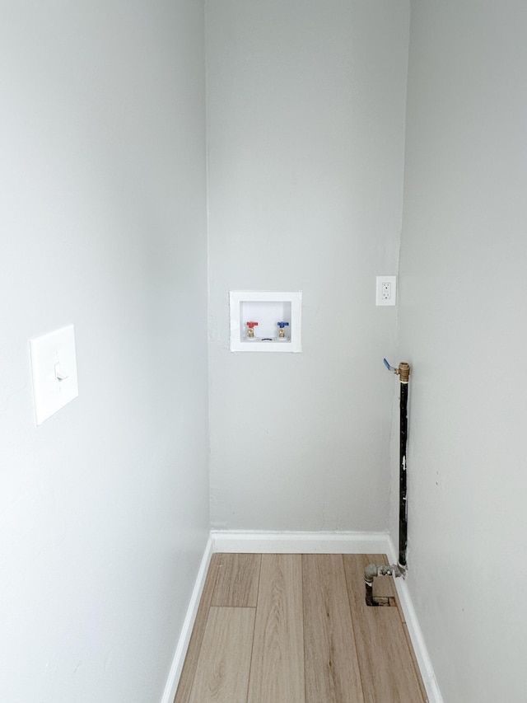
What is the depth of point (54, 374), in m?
0.907
